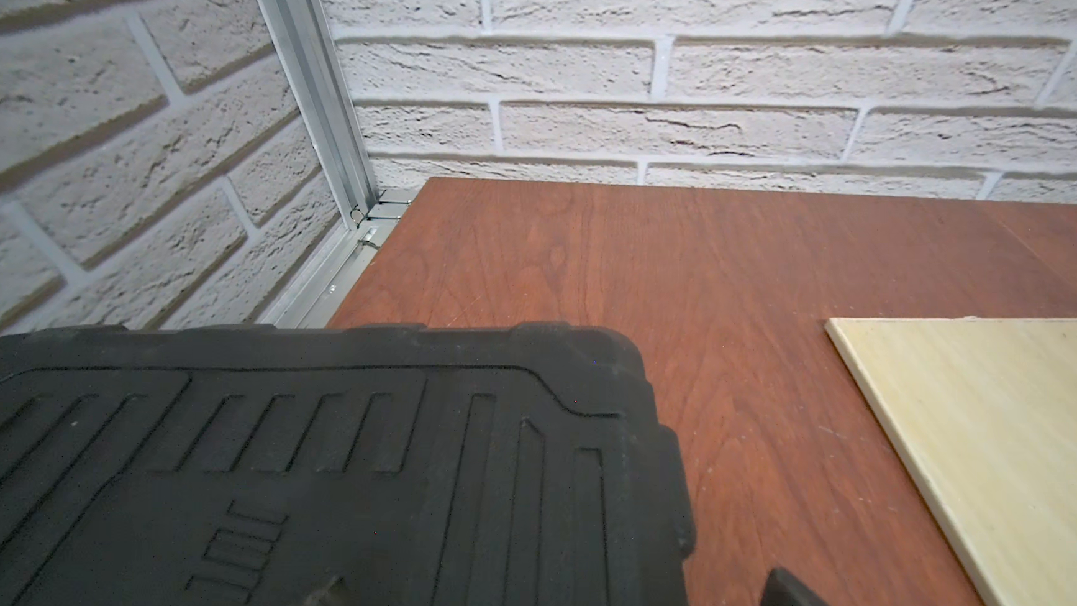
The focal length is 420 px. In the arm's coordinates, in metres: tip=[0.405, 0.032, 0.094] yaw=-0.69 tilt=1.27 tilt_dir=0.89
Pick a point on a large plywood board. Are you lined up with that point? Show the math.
Large plywood board: pixel (1018, 408)
Where the gripper would land if it went straight down: (562, 595)
Error right in the image ~ 0.245 m
Error up in the image ~ 0.107 m
Image right, in the arm's axes = (cos(yaw), sin(yaw)) = (cos(-0.69), sin(-0.69)) = (0.771, -0.637)
Image up, in the arm's axes = (-sin(yaw), cos(yaw)) = (0.637, 0.771)
Move = error right * image right + error up * image up = 0.245 * (0.771, -0.637) + 0.107 * (0.637, 0.771) = (0.257, -0.074) m
Target = tip + move = (0.405, 0.032) + (0.257, -0.074) = (0.662, -0.042) m
Length of the move = sqrt(0.257**2 + (-0.074)**2) = 0.267 m
Lined up (within 0.02 m)? 0.267 >= 0.02, so no
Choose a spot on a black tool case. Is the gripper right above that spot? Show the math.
Black tool case: pixel (199, 470)
Where the gripper would land if it went straight down: (562, 595)
Error right in the image ~ -0.112 m
Error up in the image ~ 0.035 m
Image right, in the arm's axes = (cos(yaw), sin(yaw)) = (cos(-0.69), sin(-0.69)) = (0.771, -0.637)
Image up, in the arm's axes = (-sin(yaw), cos(yaw)) = (0.637, 0.771)
Move = error right * image right + error up * image up = -0.112 * (0.771, -0.637) + 0.035 * (0.637, 0.771) = (-0.064, 0.098) m
Target = tip + move = (0.405, 0.032) + (-0.064, 0.098) = (0.341, 0.130) m
Length of the move = sqrt((-0.064)**2 + 0.098**2) = 0.117 m
Lined up (within 0.02 m)? 0.117 >= 0.02, so no
